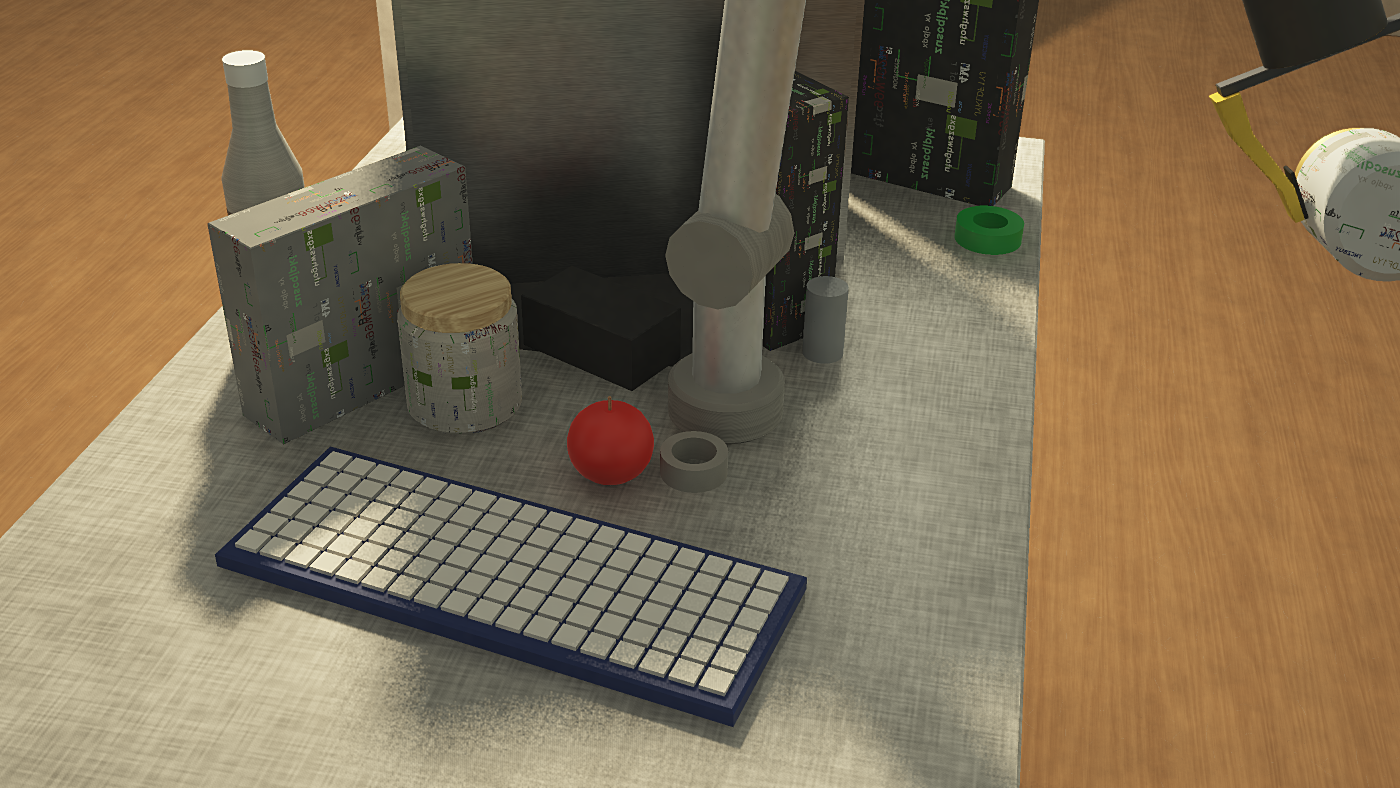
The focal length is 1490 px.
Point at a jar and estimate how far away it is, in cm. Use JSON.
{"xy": [460, 348], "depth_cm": 104.5}
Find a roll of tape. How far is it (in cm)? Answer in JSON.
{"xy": [989, 230], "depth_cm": 133.8}
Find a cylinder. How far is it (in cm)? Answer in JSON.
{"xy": [825, 319], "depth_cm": 116.0}
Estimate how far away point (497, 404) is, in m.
1.084
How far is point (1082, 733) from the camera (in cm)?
178.4
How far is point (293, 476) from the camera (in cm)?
104.7
